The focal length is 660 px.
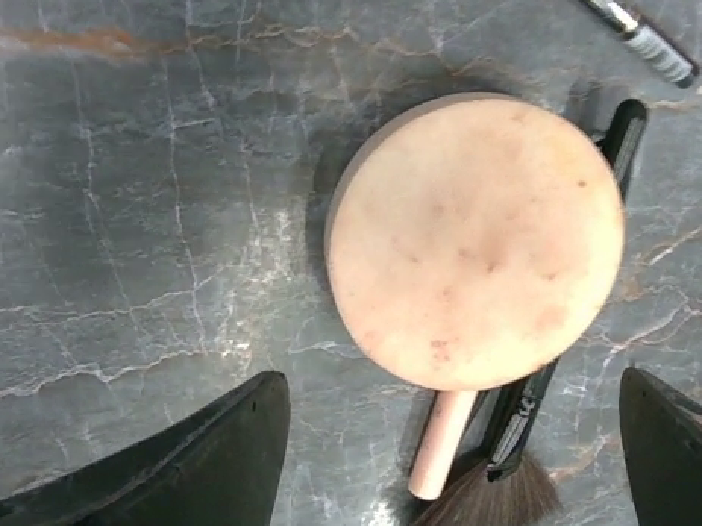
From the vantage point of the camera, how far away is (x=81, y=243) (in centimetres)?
17.3

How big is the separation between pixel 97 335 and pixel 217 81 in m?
0.074

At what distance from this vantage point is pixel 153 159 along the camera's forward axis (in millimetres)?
171

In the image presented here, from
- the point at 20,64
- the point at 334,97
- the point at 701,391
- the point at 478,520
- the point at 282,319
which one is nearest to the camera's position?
the point at 20,64

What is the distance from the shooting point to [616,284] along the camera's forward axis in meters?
0.240

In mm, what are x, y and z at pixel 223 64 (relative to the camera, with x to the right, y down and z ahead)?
(-29, -47, 167)

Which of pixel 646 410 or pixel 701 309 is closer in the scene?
pixel 646 410

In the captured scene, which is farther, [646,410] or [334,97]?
[334,97]

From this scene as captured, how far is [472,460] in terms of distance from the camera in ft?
0.819

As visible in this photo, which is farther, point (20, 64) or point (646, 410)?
point (20, 64)

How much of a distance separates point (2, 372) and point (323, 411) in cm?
9.0

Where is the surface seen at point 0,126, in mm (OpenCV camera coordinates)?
(-75, -29, 158)

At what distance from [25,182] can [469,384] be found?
0.130 metres

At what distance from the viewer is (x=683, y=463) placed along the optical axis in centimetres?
9.6

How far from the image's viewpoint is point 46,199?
0.167m

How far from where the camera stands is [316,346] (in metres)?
0.207

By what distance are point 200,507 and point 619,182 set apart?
172 millimetres

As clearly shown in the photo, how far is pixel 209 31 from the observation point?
6.40 inches

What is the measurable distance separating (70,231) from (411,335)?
3.63 inches

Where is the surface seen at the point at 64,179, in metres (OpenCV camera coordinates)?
(-0.065, -0.019, 0.166)

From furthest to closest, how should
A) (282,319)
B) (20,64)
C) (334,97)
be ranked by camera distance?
(282,319)
(334,97)
(20,64)

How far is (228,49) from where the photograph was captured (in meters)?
0.165

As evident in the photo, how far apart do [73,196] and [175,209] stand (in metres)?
0.023
